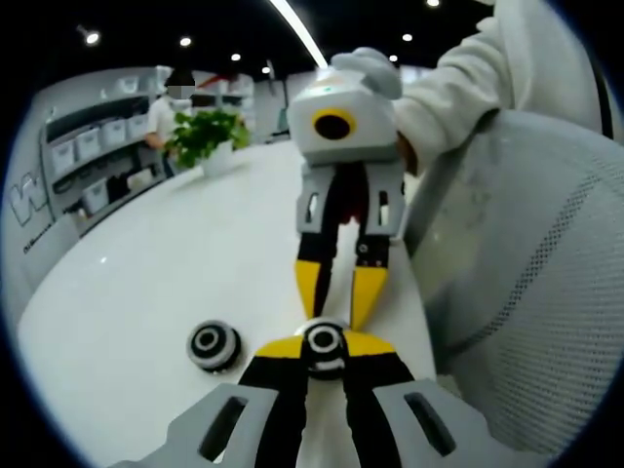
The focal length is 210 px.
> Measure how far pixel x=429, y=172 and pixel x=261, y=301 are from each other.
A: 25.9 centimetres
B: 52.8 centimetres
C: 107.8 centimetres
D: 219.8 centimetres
A
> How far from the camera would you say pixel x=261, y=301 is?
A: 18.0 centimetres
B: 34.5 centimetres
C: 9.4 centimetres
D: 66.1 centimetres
A
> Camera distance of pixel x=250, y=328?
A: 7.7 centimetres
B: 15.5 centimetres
B
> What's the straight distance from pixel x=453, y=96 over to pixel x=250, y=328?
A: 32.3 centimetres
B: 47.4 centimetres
A
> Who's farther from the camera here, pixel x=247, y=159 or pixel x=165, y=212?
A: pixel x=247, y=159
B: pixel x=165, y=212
A
